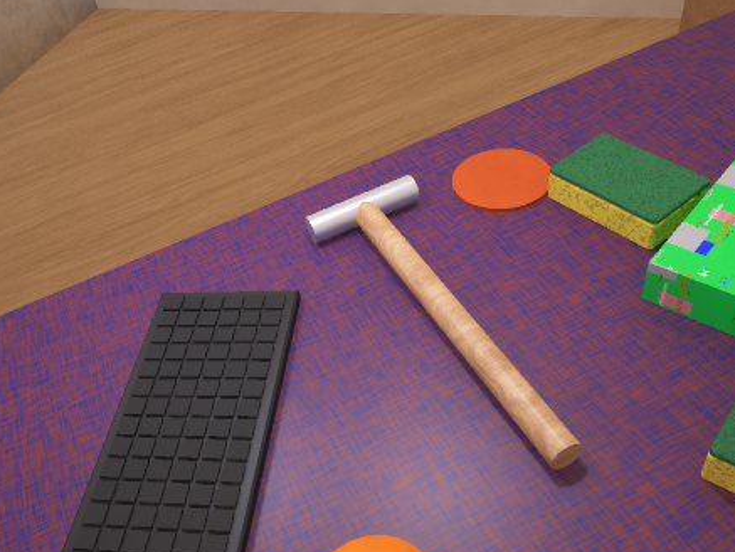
Judging by eye, the hammer near <448, 313> is 60.2 centimeters from the camera.
Judging by eye, the coaster near <502, 180> is 74.8 centimeters from the camera.
Judging by eye, point <86, 169> is 263.7 centimeters from the camera.
Judging by eye, point <697, 352> is 57.7 centimeters from the camera.
Judging by eye, point <263, 216> is 76.3 centimeters from the camera.
Judging by eye, point <251, 468> is 52.9 centimeters from the camera.
Point <397, 546> sits 42.0 centimeters from the camera.
